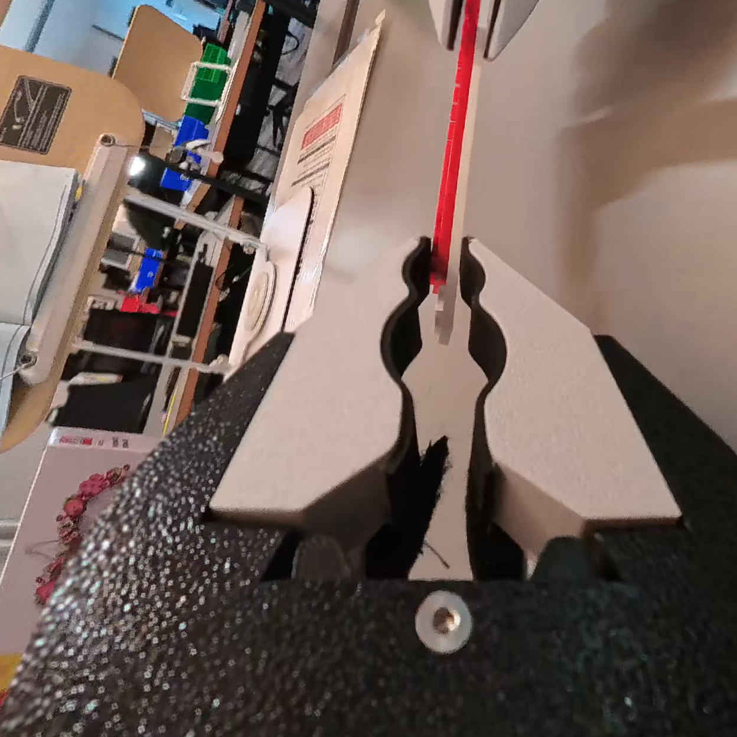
Less than 20 centimetres between the lens and the pale grey table located at column 731, row 276?
a: No
b: Yes
b
I want to know how far the spot at pixel column 639, row 235 is from the camera.
a: 13.4 centimetres
b: 8.5 centimetres
a
Tell me which of the spot at pixel column 255, row 164 and the spot at pixel column 457, row 417 is more distant from the lens.
a: the spot at pixel column 457, row 417
b: the spot at pixel column 255, row 164
b
